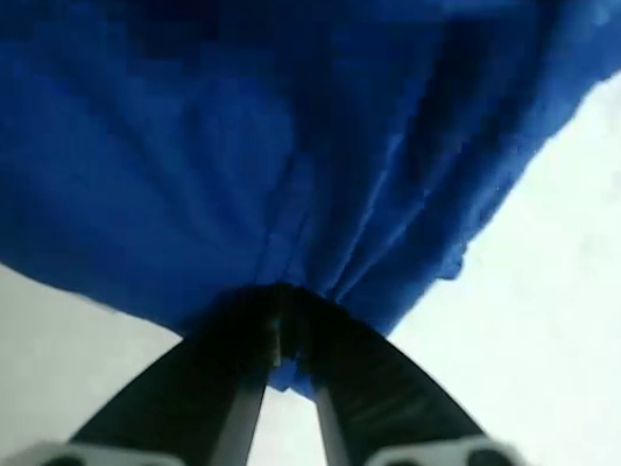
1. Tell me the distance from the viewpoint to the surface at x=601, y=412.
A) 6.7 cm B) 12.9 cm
B
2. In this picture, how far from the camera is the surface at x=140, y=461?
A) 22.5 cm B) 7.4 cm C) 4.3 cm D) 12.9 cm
B
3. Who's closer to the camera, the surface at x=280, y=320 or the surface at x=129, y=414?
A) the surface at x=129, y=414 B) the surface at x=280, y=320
A
